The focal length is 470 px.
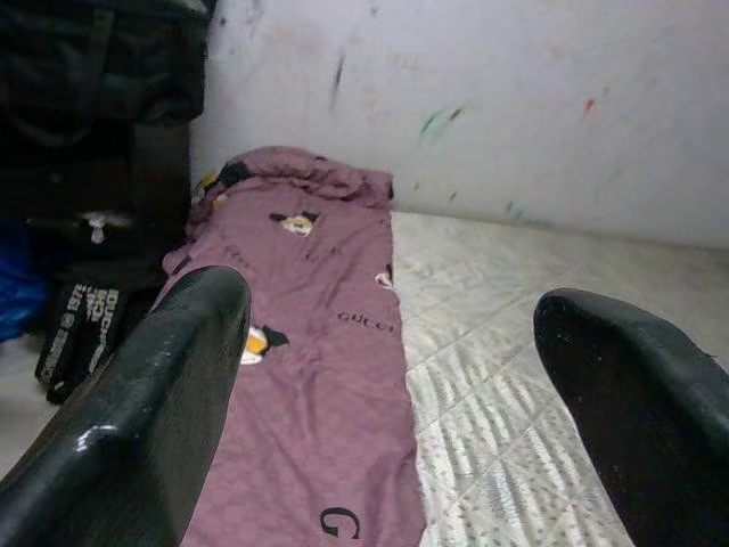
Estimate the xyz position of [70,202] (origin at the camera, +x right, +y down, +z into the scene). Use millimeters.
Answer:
(-616, -147, 950)

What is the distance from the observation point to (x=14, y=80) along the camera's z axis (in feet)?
2.609

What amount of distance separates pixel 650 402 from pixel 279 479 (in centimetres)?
49.5

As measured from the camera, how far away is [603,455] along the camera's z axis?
0.079 metres

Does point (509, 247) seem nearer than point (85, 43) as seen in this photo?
No

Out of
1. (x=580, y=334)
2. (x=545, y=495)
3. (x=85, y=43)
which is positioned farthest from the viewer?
(x=85, y=43)

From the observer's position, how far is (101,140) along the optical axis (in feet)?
2.956

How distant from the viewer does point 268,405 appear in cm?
59.4

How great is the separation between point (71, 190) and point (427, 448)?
86.4 cm

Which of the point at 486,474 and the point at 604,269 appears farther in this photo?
the point at 604,269

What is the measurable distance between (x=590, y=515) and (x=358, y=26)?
1.144 meters

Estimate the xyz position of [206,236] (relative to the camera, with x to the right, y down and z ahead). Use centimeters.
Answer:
(-33.9, -7.7, 97.1)

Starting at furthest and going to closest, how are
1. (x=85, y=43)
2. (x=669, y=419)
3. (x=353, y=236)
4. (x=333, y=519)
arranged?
(x=353, y=236) → (x=85, y=43) → (x=333, y=519) → (x=669, y=419)

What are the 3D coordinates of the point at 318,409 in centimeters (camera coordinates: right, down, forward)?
(-6.3, 17.5, 59.0)

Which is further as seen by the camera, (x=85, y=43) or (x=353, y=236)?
(x=353, y=236)

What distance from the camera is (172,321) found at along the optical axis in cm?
7.3

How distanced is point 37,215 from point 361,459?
2.859 ft

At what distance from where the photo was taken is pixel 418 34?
118.4 centimetres

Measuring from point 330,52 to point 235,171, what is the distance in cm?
39.6

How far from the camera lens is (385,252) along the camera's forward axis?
102.7 centimetres

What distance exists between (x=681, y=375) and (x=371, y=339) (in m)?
0.687

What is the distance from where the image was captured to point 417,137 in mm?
1298

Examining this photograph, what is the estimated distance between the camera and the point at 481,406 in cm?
67.1
